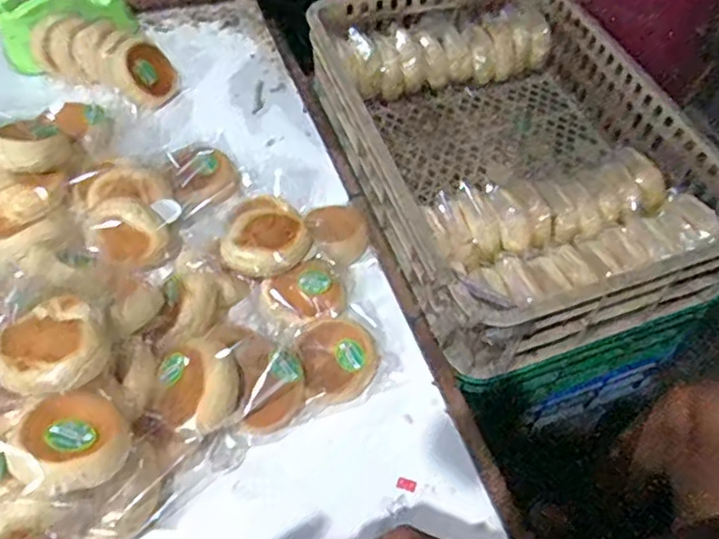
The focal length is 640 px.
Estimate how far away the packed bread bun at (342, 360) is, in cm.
72.4
